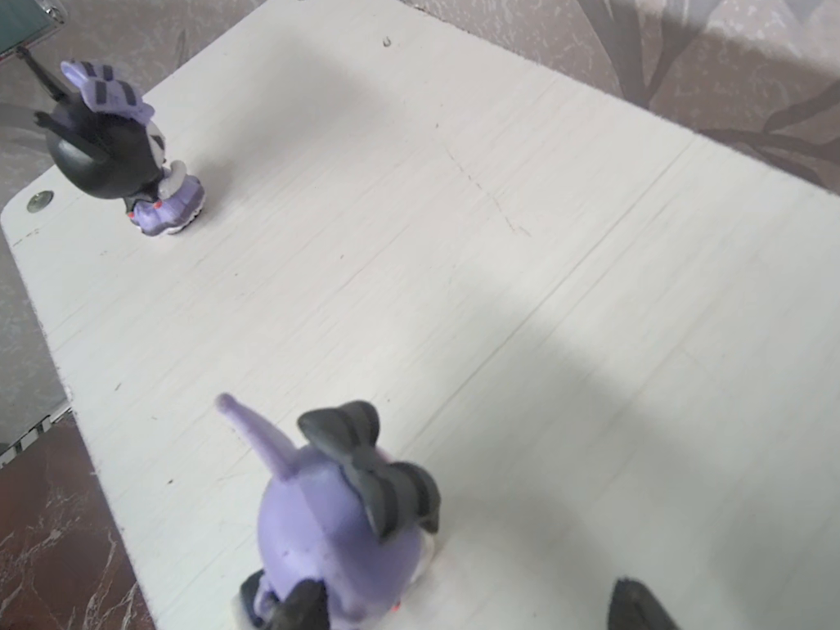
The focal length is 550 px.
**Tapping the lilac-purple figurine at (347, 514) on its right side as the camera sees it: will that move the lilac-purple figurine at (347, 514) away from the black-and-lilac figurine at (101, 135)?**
no

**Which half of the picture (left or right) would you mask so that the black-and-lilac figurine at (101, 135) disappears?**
left

